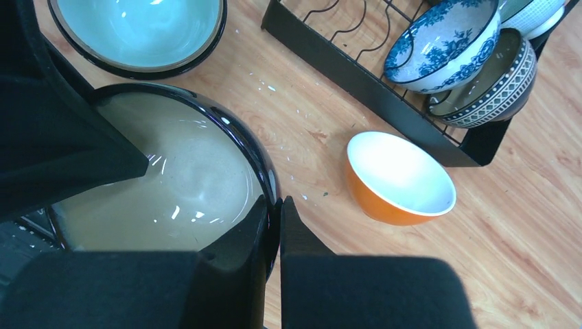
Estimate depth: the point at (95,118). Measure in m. I'd estimate 0.12 m.
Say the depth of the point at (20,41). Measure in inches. The point at (20,41) sits about 3 in away.
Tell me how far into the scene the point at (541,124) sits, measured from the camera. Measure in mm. Estimated at 436 mm.
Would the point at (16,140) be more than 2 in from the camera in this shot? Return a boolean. true
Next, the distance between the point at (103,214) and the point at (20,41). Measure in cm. Looks like 11 cm.
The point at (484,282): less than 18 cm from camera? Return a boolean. false
